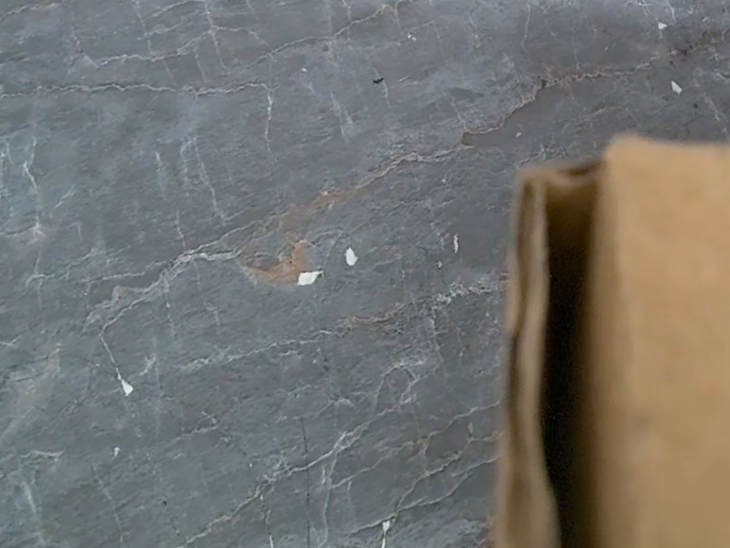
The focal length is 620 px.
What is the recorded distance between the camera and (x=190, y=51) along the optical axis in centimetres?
24.2

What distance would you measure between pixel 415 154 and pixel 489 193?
0.094ft

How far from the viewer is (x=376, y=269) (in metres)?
0.204

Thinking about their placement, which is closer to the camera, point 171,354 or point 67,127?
point 171,354

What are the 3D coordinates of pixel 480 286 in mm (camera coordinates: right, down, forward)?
(37, 4, 193)

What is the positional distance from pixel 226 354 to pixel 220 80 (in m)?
0.091

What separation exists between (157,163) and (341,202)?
2.50 inches

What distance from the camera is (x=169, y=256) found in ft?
0.729

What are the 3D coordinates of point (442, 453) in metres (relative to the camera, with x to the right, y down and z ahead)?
(0.024, 0.049, 0.184)

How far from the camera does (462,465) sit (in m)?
0.182

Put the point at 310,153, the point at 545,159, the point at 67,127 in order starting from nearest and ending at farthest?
the point at 545,159 < the point at 310,153 < the point at 67,127

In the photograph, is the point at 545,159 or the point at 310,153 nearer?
the point at 545,159

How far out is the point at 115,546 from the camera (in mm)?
203

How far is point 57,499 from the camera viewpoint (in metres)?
0.211

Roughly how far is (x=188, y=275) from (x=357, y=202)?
0.056 m

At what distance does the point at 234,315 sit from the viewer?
21.2 cm

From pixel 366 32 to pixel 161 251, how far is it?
97 mm

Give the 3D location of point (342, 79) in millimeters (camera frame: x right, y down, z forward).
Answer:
(-6, -64, 224)

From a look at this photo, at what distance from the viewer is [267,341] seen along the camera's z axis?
207 millimetres

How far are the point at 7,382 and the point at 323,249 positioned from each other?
0.319 feet

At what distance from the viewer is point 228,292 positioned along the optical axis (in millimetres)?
214

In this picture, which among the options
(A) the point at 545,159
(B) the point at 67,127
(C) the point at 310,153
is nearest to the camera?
(A) the point at 545,159

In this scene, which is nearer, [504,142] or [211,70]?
[504,142]
